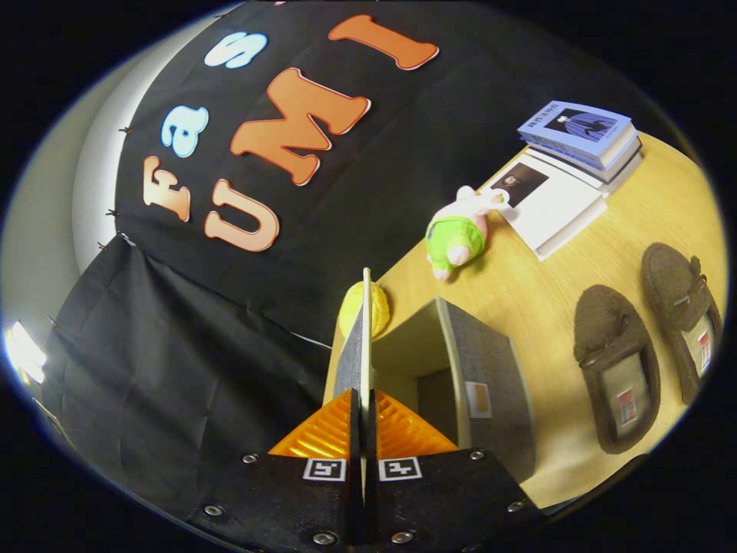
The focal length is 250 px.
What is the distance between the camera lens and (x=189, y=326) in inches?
36.06

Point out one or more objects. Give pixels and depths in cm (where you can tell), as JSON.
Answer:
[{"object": "wooden table", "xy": [541, 299], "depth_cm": 30.3}, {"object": "grey fabric storage box", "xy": [488, 361], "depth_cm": 22.5}, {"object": "white book", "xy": [550, 206], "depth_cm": 31.8}, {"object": "yellow soft toy", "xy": [378, 307]}]

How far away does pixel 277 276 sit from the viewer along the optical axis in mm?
992

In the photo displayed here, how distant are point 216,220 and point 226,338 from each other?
23.48 inches

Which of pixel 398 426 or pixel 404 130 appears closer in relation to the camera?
pixel 398 426

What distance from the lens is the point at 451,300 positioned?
19.11 inches

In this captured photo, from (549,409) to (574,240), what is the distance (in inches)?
10.84

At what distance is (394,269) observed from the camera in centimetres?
79.9

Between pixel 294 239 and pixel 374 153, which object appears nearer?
pixel 374 153

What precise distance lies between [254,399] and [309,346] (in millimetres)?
395

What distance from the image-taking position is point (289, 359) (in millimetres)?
1057

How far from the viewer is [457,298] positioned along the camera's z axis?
1.554 ft

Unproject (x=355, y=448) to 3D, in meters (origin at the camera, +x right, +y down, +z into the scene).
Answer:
(-0.005, 0.079, 0.079)

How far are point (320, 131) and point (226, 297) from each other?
3.139ft

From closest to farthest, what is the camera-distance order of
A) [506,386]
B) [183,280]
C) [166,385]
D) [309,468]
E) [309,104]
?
[309,468] < [506,386] < [309,104] < [166,385] < [183,280]

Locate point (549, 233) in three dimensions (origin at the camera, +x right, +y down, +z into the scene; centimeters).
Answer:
(26.9, -7.6, 30.1)

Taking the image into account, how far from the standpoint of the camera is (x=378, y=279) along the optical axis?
37.29 inches

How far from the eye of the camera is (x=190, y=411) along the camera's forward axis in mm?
718
